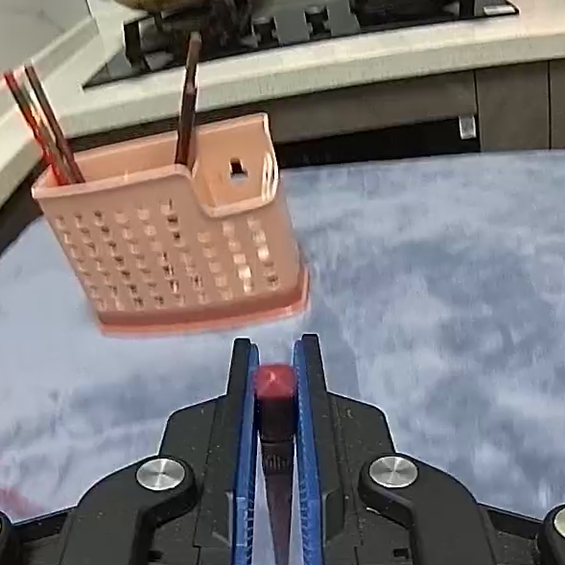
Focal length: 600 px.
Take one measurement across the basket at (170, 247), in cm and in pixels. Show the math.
True size ~ 16.0 cm
Edge pixels: (149, 137), (190, 330)
Size in pixels = sqrt((190 - 149)**2 + (330 - 137)**2) = 197 px
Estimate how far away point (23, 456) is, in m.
0.386
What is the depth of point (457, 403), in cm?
34.5
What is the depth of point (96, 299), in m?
0.485
